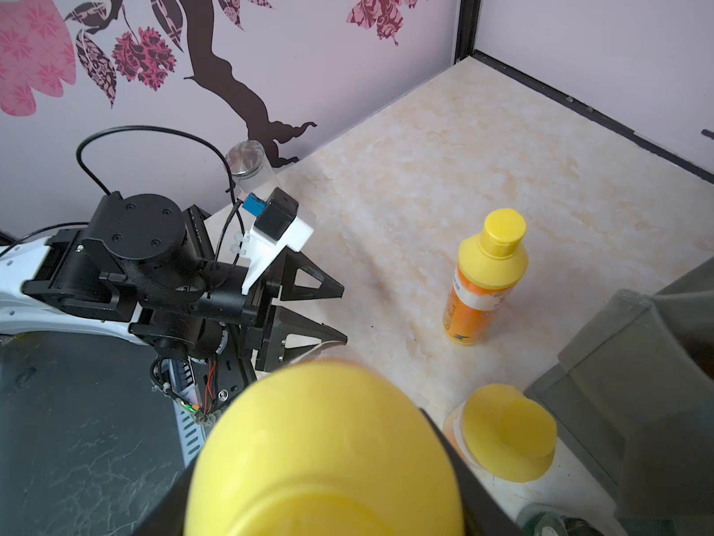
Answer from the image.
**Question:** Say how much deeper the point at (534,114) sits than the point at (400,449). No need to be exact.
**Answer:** 527 mm

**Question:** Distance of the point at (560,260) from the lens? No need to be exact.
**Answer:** 463 mm

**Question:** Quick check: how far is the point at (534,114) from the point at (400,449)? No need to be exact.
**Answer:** 689 mm

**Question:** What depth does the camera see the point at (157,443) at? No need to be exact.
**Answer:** 428 mm

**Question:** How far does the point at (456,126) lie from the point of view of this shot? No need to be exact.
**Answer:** 615 mm

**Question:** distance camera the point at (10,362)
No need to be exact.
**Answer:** 534 mm

